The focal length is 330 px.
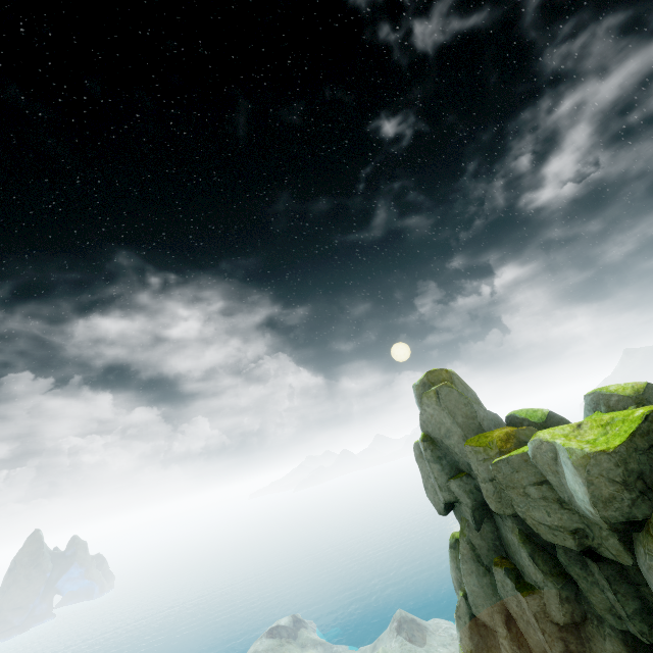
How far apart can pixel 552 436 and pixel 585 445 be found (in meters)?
1.00

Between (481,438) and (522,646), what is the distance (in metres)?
7.42

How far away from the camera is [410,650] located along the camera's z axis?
145ft

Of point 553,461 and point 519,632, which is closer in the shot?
point 553,461

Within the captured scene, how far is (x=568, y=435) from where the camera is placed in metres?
8.88

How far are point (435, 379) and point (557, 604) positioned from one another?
8.83m

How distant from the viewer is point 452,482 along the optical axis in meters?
13.9

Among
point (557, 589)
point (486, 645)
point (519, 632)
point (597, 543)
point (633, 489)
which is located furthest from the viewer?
point (486, 645)

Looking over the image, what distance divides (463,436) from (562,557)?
4.77 metres

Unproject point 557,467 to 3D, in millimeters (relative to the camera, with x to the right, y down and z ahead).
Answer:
(6177, 3777, 8727)

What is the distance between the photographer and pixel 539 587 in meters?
10.8

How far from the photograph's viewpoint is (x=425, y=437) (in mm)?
15281

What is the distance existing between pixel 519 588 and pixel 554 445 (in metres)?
6.59

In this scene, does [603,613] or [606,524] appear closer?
[606,524]

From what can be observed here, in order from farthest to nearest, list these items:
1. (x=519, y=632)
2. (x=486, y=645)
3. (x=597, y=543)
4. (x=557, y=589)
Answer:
(x=486, y=645), (x=519, y=632), (x=557, y=589), (x=597, y=543)

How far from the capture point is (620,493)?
23.6 ft

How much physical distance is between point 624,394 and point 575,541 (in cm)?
475

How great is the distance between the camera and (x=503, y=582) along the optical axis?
12.0 m

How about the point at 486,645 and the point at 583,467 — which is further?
the point at 486,645

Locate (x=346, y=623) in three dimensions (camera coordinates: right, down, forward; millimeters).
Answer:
(4818, 72021, 79062)

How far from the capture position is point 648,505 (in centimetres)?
702

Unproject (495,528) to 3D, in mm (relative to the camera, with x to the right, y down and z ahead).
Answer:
(6756, 8062, 13062)

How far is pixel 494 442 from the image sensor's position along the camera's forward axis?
465 inches
